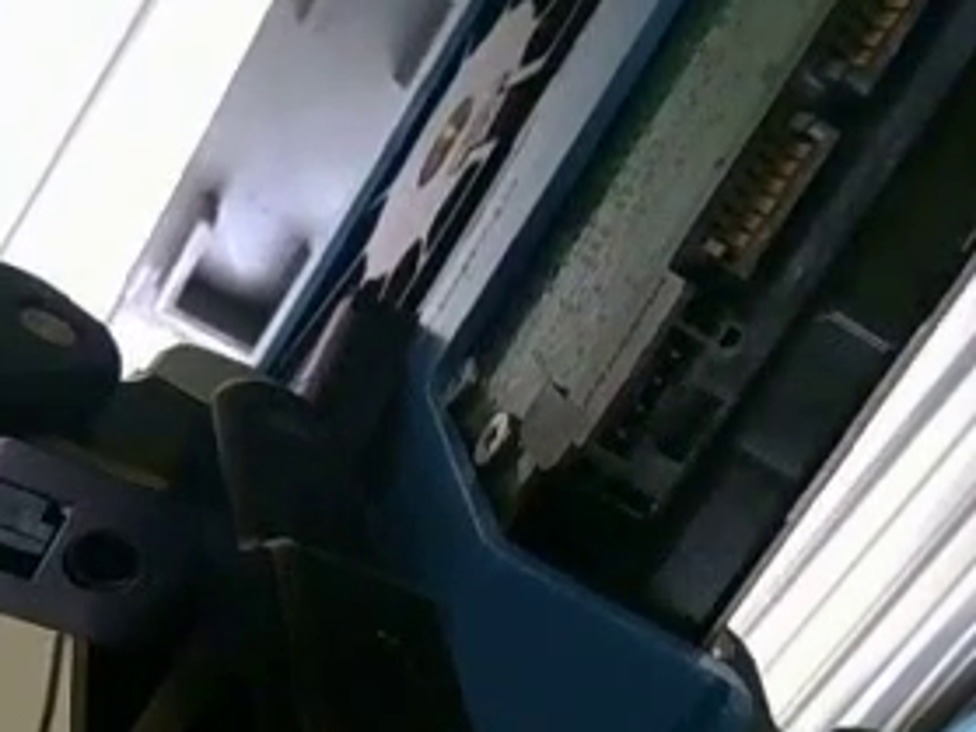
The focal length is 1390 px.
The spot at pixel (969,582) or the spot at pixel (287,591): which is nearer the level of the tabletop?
The spot at pixel (969,582)
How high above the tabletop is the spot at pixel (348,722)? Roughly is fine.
377 millimeters
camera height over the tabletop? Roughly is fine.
450 millimeters
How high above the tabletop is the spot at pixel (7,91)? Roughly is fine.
0 millimeters
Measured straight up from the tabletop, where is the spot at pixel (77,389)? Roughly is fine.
344 millimeters
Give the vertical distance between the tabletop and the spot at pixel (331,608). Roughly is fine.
365 millimeters
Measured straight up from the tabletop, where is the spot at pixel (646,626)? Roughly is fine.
347 millimeters
